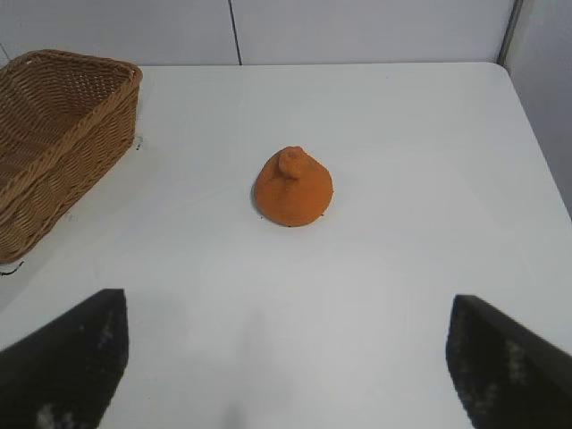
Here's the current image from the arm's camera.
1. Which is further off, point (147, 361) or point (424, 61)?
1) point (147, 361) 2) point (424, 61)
2) point (424, 61)
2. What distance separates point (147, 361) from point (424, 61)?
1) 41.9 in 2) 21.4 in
2) 21.4 in
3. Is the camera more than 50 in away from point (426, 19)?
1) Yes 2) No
2) No
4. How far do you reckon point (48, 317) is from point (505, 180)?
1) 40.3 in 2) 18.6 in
2) 18.6 in
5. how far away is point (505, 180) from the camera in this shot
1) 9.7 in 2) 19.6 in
2) 19.6 in
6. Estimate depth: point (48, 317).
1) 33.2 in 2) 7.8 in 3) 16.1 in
3) 16.1 in
